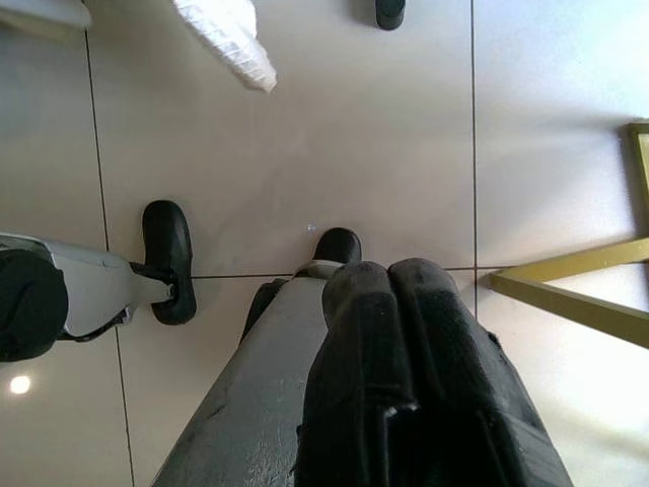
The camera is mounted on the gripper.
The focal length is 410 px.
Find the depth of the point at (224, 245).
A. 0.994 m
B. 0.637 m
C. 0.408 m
B
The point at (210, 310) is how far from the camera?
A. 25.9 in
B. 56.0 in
A
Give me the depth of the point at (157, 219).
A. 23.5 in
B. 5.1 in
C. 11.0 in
A
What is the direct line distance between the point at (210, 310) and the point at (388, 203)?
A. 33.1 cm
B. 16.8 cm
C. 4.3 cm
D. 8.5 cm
A
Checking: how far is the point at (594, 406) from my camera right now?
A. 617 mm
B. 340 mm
A
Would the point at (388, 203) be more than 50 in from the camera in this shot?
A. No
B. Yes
A
